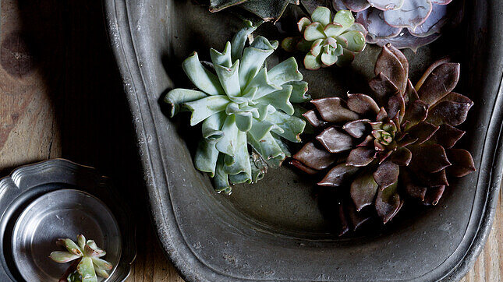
Is the rim of pewter dish located at (147, 100) out past 1 meter from the camera? Answer yes or no.
no
Along the viewing direction, how far away is the round pewter plate located at (58, 226), in metres? A rough figure will do.
~0.63 meters
Tell me the distance between the camera and the pewter dish located at (172, 23). Give it in metres. A rough figure will do.
~0.62 meters
